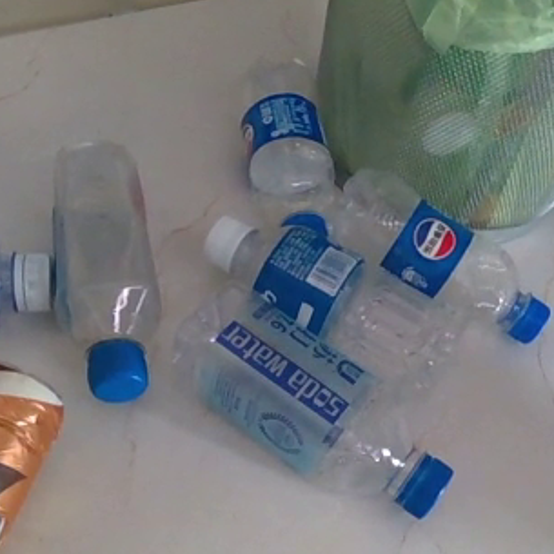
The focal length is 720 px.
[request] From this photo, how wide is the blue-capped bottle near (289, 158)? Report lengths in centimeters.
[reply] 5.3 cm
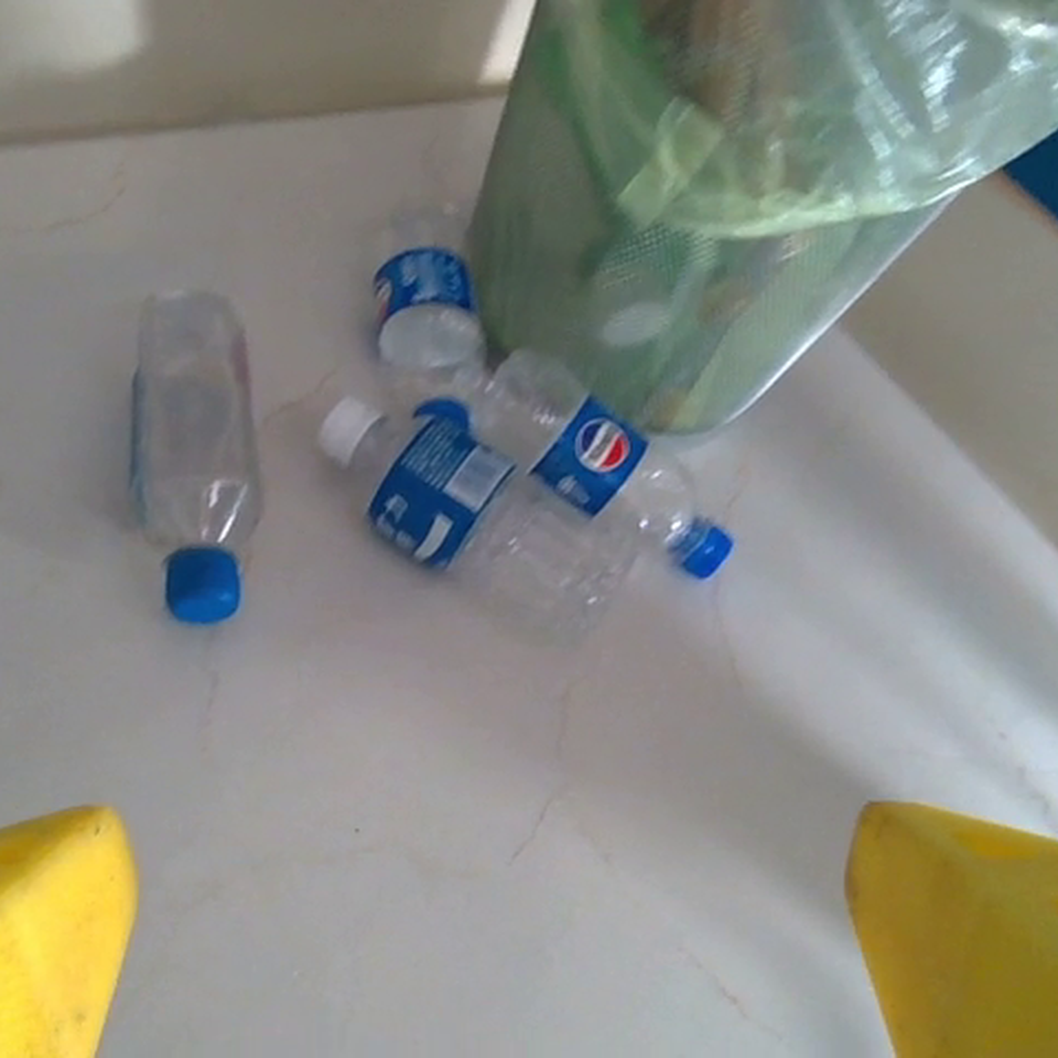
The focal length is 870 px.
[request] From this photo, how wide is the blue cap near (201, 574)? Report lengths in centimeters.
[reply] 2.9 cm
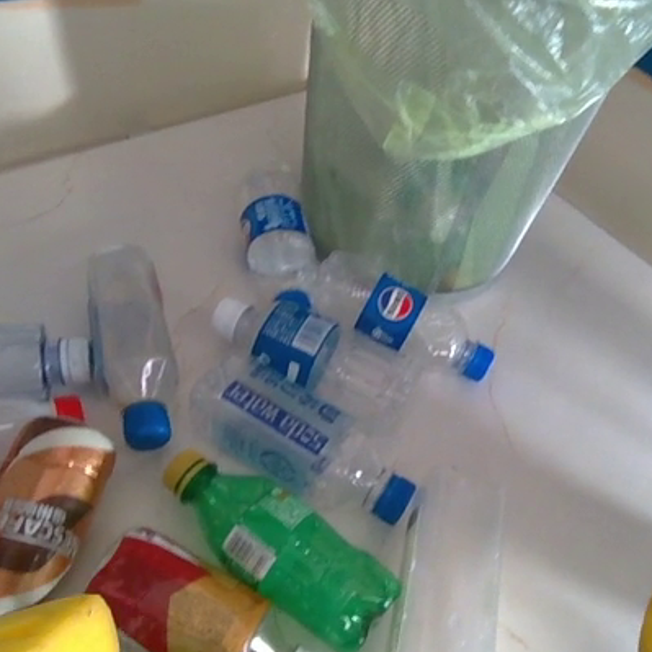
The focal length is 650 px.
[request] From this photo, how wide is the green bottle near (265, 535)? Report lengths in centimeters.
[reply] 5.5 cm
